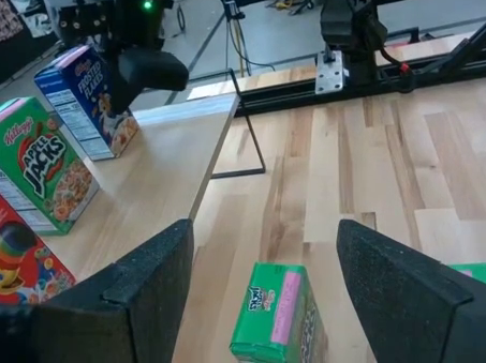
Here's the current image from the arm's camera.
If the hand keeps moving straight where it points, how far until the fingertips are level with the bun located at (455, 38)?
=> I can't see the bun here.
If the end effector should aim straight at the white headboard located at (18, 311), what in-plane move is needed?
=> I can't find the white headboard in this picture.
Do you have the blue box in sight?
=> Yes
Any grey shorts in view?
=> No
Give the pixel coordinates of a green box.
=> (271, 312)
